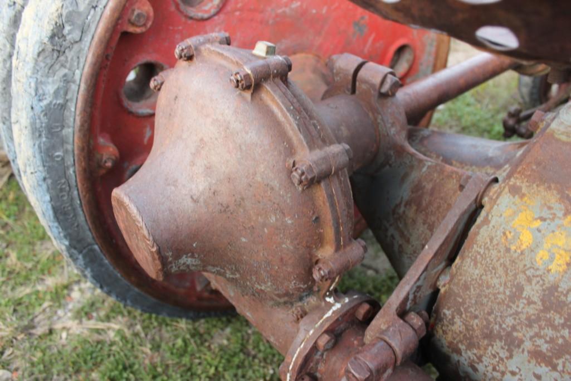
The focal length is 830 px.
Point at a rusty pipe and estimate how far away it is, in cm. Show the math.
Location: (450, 84)
Opposite edges: (402, 106), (507, 58)
Apparent size = sqrt((507 - 402)^2 + (106 - 58)^2) = 115 px
Real size ≈ 21.6 cm
Distance from the camera = focal length * real size / apparent size = 830 * 21.6 / 115 = 155.9 cm
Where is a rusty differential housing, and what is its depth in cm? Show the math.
Location: (238, 178)
Opposite edges: (195, 38), (277, 301)
Apparent size = sqrt((277 - 195)^2 + (301 - 38)^2) = 275 px
Real size ≈ 36.7 cm
Distance from the camera = focal length * real size / apparent size = 830 * 36.7 / 275 = 110.8 cm
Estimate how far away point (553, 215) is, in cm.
103.8
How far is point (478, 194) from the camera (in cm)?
110.9
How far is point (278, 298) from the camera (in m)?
1.169
